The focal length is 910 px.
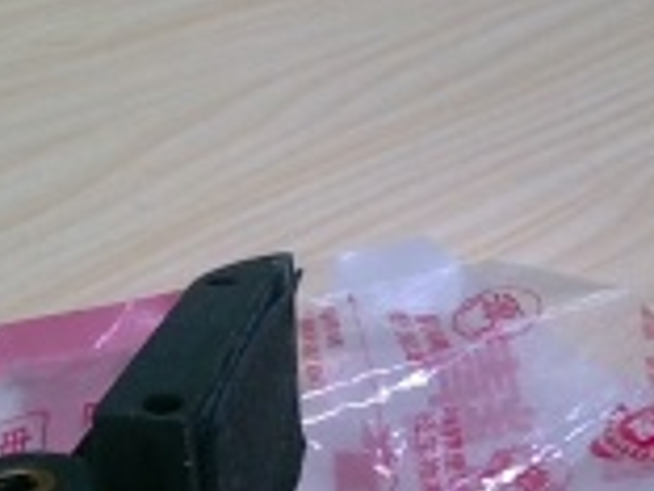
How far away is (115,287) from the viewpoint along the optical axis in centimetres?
25.8

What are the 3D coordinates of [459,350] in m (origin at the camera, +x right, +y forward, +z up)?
(0.028, 0.189, -0.022)

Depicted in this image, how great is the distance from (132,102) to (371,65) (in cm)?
8.3

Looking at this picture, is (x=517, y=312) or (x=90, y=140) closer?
(x=517, y=312)

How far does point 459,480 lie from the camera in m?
0.184

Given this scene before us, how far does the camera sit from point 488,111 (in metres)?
0.317

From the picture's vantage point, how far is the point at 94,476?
0.250 ft

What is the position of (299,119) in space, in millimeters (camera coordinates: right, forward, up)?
(-8, 311, 41)

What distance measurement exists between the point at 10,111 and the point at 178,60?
0.057 m

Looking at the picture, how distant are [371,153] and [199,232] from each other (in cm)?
6.3

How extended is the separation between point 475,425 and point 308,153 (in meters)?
0.135

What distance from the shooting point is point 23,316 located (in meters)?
0.250

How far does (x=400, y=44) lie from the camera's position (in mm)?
342

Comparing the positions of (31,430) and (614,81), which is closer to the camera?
(31,430)

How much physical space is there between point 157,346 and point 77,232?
19.2cm

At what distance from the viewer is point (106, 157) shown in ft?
0.966

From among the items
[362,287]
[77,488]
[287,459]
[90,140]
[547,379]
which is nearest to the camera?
[77,488]

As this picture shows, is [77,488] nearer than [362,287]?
Yes

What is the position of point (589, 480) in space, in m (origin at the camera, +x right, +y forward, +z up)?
(0.054, 0.180, -0.048)

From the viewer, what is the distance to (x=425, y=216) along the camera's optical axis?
0.918 ft

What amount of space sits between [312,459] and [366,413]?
0.014 metres

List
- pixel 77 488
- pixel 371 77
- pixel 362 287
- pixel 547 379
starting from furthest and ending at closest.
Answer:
pixel 371 77
pixel 362 287
pixel 547 379
pixel 77 488

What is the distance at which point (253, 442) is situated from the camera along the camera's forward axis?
8.7 cm
